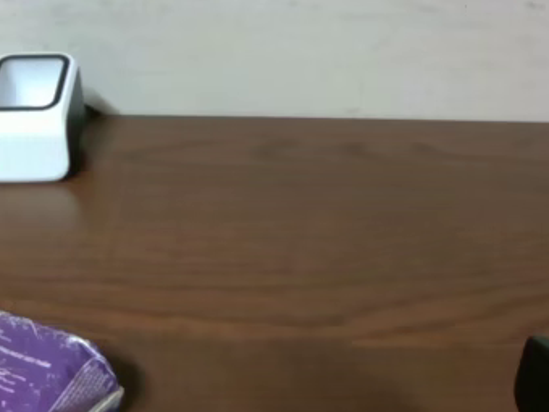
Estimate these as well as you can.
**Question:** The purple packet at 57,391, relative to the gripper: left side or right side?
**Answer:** Left, no doubt.

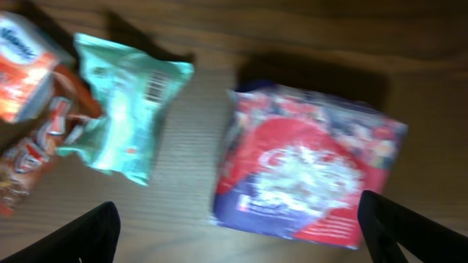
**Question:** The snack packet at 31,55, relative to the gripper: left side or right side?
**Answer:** Left, no doubt.

